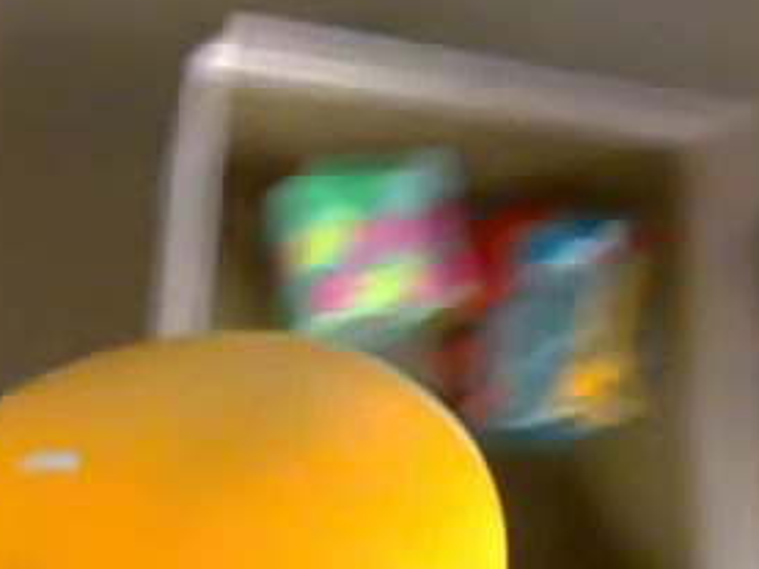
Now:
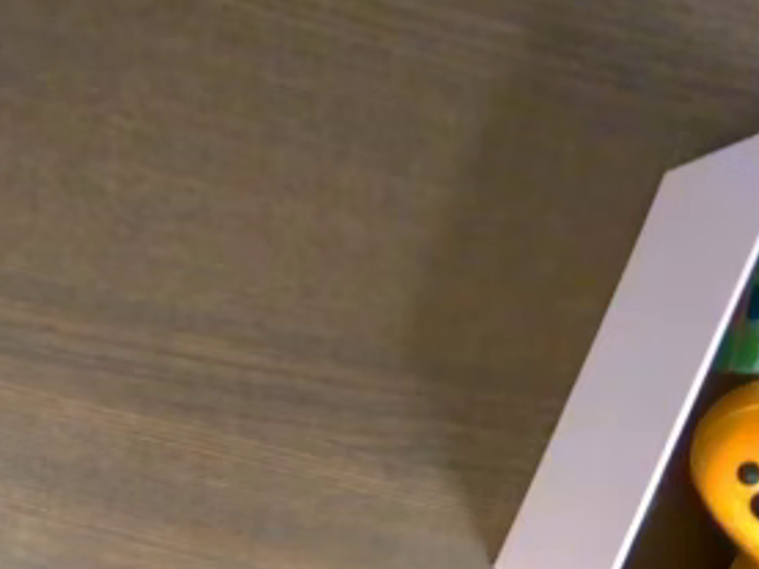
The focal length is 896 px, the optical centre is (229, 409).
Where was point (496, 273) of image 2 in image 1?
[36, 318]
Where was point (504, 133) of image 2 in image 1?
[3, 184]
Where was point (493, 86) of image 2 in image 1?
out of view
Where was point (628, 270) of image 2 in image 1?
[164, 279]
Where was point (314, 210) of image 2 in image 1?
out of view
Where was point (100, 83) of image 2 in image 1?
out of view
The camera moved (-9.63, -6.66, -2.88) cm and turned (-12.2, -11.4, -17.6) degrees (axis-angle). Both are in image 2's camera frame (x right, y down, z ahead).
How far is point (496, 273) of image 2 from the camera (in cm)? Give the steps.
Match in image 1: (36, 318)
Lens distortion: small
With the camera's turn undone = (36, 318) rotated by (12.2, 11.4, 17.6) degrees = (277, 95)
Disparity in x = 277 - 496 = -219 px
Pixels from centre = 277 - 229 = 48 px
Depth = (focal length * move right - pixels from centre * move ahead) / disparity = (896 * (-9.63) - 48 * (-2.88)) / (-219) = (-8628.48 - (-138.24)) / (-219) = -8490.24 / (-219) = 38.8 cm
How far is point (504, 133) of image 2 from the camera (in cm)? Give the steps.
Match in image 1: (3, 184)
Lens distortion: small
With the camera's turn undone = (3, 184) rotated by (12.2, 11.4, 17.6) degrees = (286, -59)
Disparity in x = 286 - 504 = -218 px
Pixels from centre = 286 - 229 = 57 px
Depth = (focal length * move right - pixels from centre * move ahead) / disparity = (896 * (-9.63) - 57 * (-2.88)) / (-218) = (-8628.48 - (-164.16)) / (-218) = -8464.32 / (-218) = 38.8 cm
